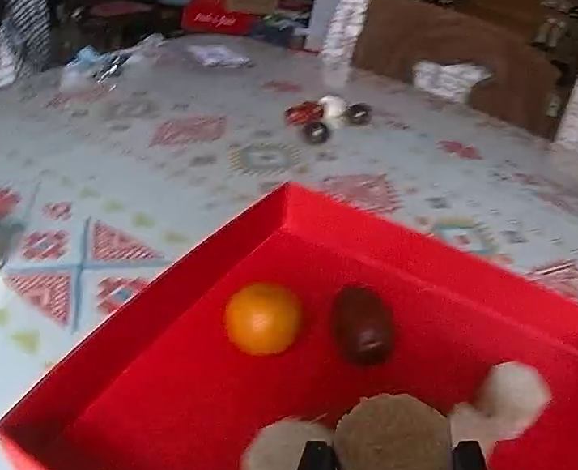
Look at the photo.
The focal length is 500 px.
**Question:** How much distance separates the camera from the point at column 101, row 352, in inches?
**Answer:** 8

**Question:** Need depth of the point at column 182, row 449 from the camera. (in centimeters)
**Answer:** 19

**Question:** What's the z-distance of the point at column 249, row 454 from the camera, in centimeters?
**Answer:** 16

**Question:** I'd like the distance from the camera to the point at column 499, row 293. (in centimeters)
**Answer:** 28

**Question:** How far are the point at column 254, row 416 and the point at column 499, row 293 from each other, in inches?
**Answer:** 7

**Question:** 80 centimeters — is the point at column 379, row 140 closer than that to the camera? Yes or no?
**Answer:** yes

